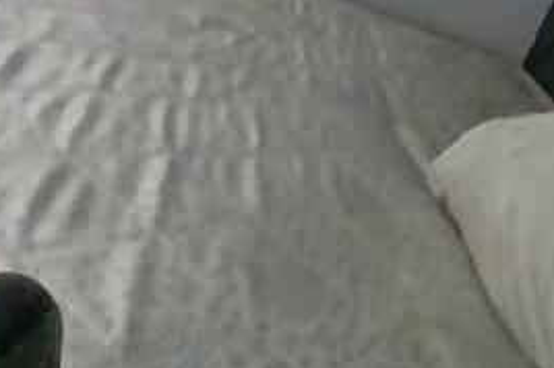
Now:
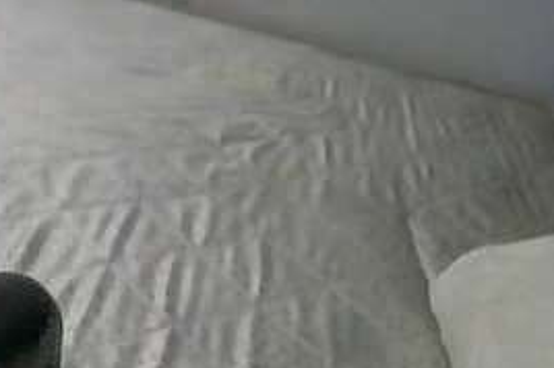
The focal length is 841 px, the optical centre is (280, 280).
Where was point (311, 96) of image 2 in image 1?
[283, 9]
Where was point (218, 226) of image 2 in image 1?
[208, 87]
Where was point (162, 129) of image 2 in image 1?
[139, 3]
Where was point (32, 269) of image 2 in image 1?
[13, 79]
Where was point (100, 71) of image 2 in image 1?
out of view
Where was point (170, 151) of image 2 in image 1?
[151, 22]
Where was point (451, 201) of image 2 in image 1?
[434, 112]
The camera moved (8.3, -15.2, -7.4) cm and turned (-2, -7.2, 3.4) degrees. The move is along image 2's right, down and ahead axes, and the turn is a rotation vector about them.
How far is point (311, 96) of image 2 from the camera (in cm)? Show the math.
Same point in image 1: (283, 9)
Lens distortion: small
Without the rotation = (283, 9) rotated by (2, 7.2, -3.4) degrees = (373, -29)
Disparity in y = -29 - 96 = -125 px
Pixels from centre = -29 - 280 = -309 px
Depth = (focal length * move down - pixels from centre * move ahead) / disparity = (841 * (-15.2) - (-309) * (-7.4)) / (-125) = (-12783.2 - 2286.6) / (-125) = -15069.8 / (-125) = 120.6 cm
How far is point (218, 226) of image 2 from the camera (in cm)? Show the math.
Same point in image 1: (208, 87)
Lens distortion: small
Without the rotation = (208, 87) rotated by (2, 7.2, -3.4) degrees = (301, 58)
Disparity in y = 58 - 226 = -168 px
Pixels from centre = 58 - 280 = -222 px
Depth = (focal length * move down - pixels from centre * move ahead) / disparity = (841 * (-15.2) - (-222) * (-7.4)) / (-168) = (-12783.2 - 1642.8) / (-168) = -14426 / (-168) = 85.9 cm
